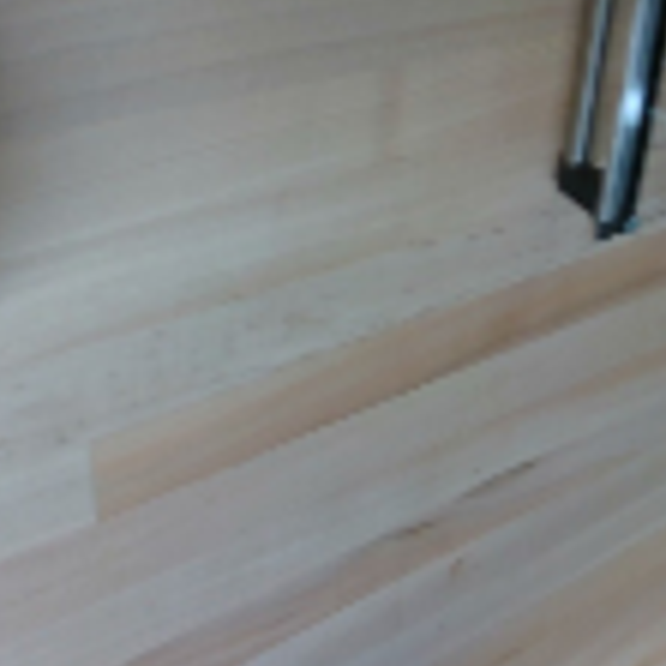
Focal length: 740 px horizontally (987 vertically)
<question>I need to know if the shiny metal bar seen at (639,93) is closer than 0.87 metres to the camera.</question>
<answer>Yes</answer>
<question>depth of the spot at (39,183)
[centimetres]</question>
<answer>28.9 centimetres</answer>
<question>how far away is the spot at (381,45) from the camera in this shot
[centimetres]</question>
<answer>33.3 centimetres</answer>
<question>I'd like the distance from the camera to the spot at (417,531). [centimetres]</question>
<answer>47.3 centimetres</answer>
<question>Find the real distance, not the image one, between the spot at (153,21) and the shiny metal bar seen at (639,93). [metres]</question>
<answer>0.241 metres</answer>
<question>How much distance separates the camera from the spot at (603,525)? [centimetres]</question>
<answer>59.3 centimetres</answer>
